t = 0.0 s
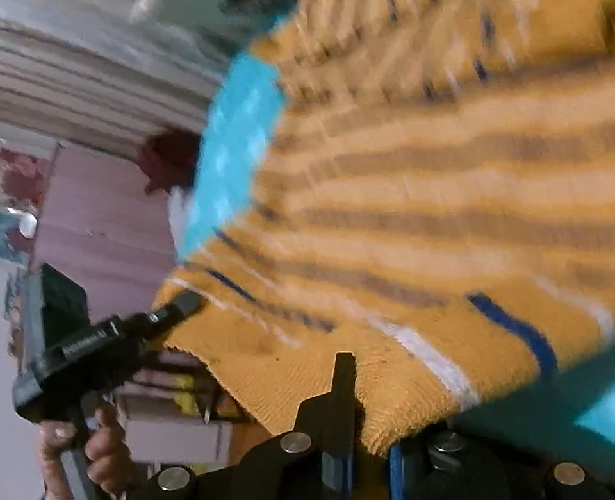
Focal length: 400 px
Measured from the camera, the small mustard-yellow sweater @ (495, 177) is 7.0 inches away.
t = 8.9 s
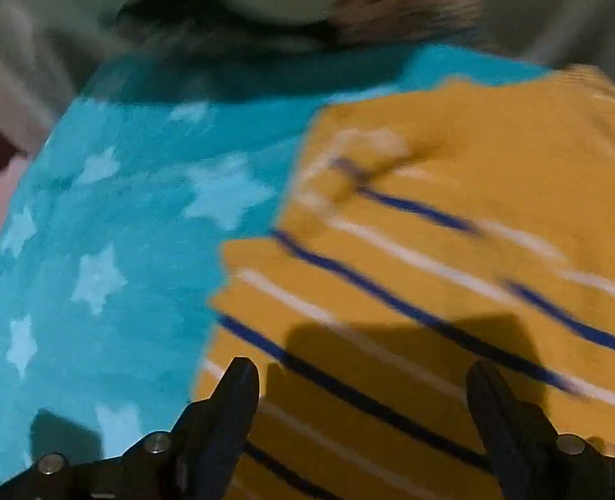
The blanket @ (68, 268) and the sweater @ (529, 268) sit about 12.1 inches from each other.
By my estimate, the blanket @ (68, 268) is 10.6 inches from the camera.
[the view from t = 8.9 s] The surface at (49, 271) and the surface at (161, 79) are 7.5 inches apart.
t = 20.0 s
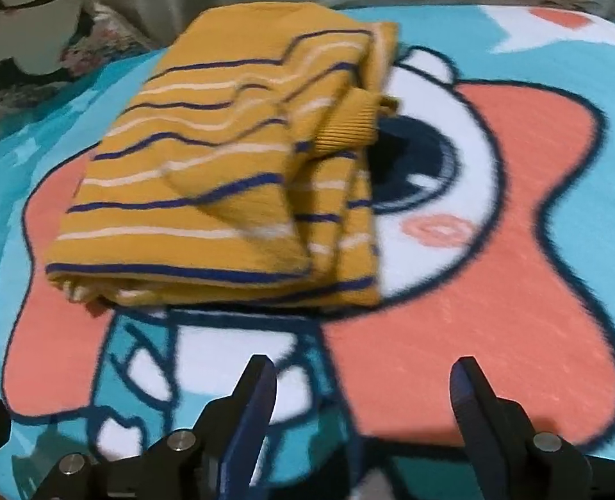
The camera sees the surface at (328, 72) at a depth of 8.3 inches.
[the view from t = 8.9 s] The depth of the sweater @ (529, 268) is 5.8 inches.
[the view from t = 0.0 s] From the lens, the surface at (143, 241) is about 76.1 inches away.
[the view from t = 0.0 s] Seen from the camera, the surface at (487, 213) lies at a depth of 7.0 inches.
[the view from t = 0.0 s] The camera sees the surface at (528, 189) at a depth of 6.3 inches.
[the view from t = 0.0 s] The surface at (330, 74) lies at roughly 13.1 inches from the camera.
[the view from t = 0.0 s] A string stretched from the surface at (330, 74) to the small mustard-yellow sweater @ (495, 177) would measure 8.3 inches.
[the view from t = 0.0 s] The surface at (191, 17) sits 23.1 inches from the camera.
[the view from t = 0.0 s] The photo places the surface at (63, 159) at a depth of 66.2 inches.
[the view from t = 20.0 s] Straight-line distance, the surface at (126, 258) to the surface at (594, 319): 9.5 inches.
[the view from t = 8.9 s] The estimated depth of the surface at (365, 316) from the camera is 6.1 inches.
